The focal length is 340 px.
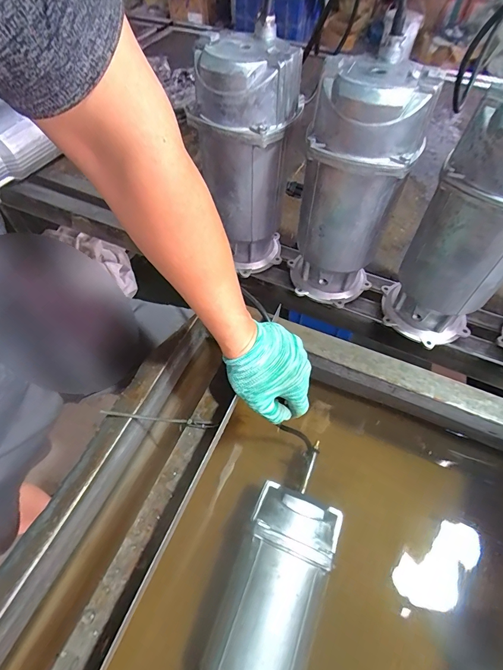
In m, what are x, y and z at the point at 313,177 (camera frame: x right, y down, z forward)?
(0.074, -0.190, 0.412)

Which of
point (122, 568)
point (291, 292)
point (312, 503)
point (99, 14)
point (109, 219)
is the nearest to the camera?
point (99, 14)

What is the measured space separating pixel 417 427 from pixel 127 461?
17.63 inches

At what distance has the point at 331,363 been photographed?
0.508 metres

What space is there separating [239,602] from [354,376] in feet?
1.077

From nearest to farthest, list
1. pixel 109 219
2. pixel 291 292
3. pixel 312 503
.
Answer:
pixel 312 503 → pixel 291 292 → pixel 109 219

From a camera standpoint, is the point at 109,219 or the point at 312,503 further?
the point at 109,219

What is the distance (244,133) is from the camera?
39.8 cm

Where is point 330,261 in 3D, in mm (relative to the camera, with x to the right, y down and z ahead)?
(114, -106, 491)

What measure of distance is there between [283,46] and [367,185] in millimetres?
183

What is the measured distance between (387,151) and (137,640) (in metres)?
0.673

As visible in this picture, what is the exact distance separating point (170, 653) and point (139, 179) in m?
0.578

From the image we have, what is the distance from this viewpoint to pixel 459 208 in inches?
14.23

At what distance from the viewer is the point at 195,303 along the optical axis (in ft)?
1.152

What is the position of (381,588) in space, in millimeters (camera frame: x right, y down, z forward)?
(192, 375, 506)

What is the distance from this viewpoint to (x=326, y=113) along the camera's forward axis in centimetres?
36.5

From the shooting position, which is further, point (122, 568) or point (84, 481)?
point (84, 481)

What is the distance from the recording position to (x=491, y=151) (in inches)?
12.63

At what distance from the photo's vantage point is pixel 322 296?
0.554 m

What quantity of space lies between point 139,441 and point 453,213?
49.2 cm

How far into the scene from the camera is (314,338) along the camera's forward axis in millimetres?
519

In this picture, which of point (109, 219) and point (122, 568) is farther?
point (109, 219)

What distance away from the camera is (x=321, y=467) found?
581 mm
